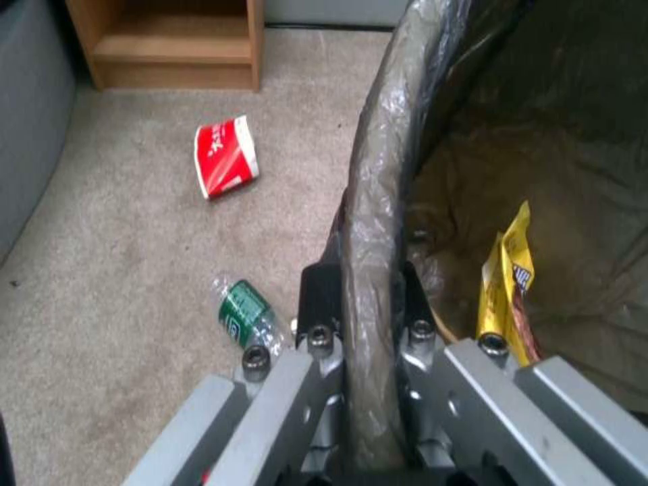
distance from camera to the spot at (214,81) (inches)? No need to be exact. 33 inches.
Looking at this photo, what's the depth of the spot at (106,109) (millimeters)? 751 millimeters.
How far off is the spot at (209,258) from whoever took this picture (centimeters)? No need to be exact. 56 centimeters.
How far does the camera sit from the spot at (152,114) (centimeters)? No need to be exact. 76 centimeters.
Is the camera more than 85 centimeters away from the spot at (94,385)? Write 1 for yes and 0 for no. 0
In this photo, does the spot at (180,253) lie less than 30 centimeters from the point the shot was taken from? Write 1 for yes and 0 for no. 0
